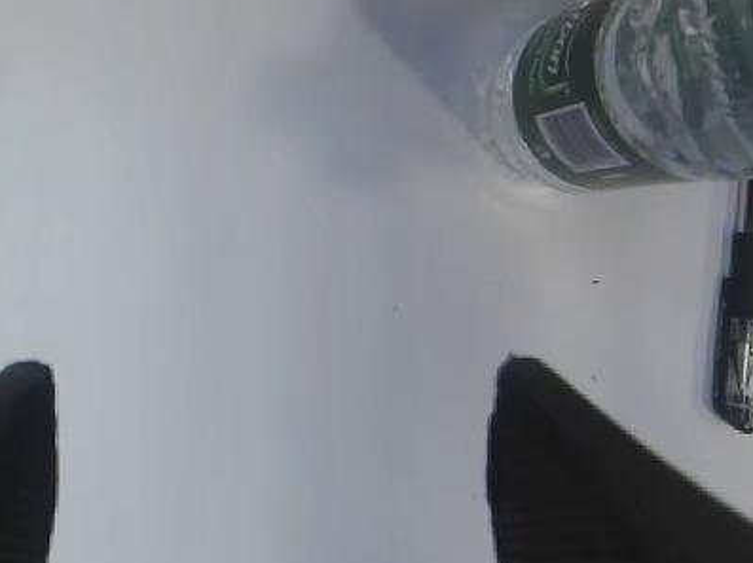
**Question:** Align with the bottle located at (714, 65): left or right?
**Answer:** right

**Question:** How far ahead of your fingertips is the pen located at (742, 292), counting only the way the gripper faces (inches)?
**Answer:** 7.5 inches

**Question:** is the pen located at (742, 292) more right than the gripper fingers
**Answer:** yes

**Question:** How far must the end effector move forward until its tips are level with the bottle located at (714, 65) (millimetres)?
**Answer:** 102 millimetres

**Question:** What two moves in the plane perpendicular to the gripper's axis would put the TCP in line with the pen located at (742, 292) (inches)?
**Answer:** right by 6.5 inches; down by 3.2 inches

